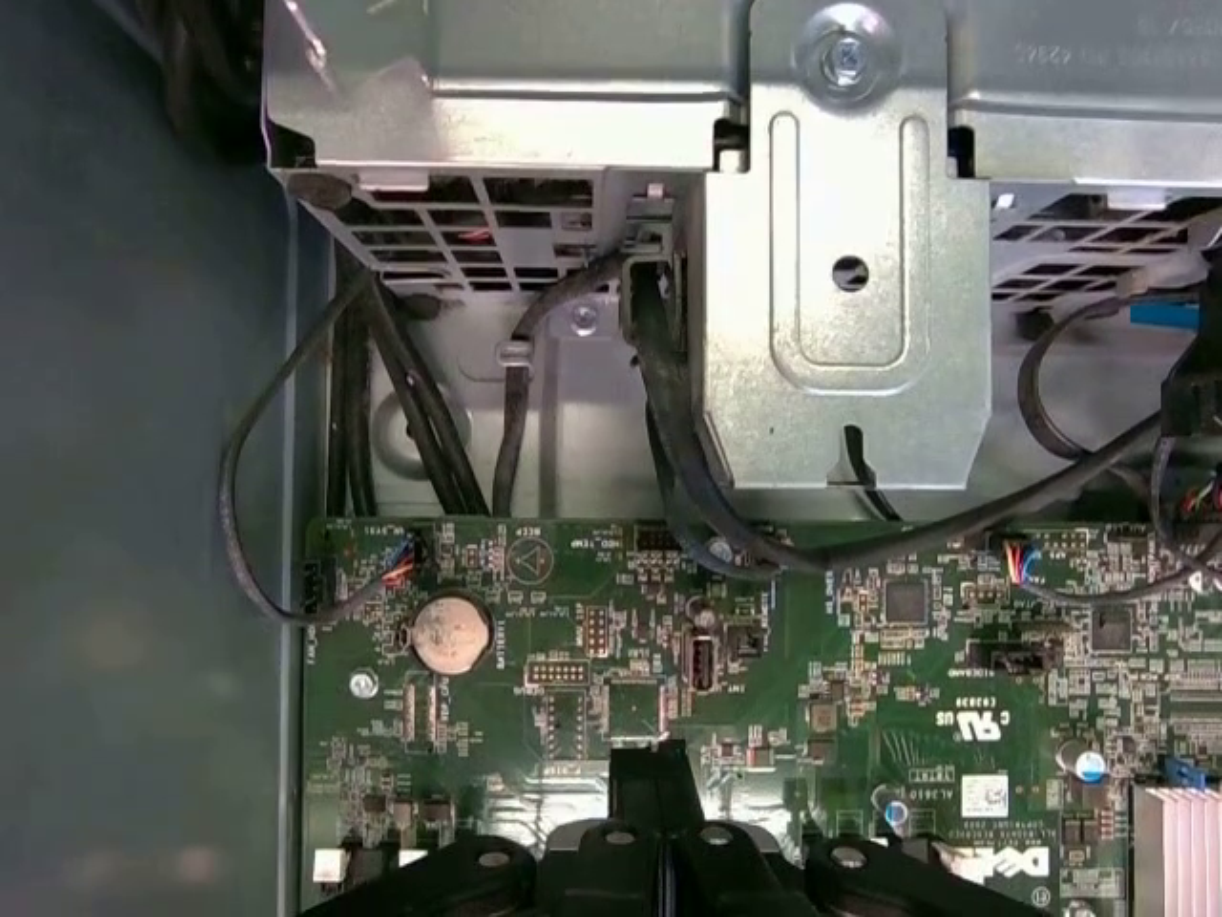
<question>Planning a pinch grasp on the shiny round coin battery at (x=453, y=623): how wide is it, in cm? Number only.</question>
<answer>2.0</answer>
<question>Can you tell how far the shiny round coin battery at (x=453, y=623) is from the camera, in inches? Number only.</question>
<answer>7.7</answer>
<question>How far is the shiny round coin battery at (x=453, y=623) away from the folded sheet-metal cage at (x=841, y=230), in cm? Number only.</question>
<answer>13.3</answer>
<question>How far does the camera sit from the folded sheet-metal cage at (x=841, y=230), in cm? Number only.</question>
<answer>12.5</answer>
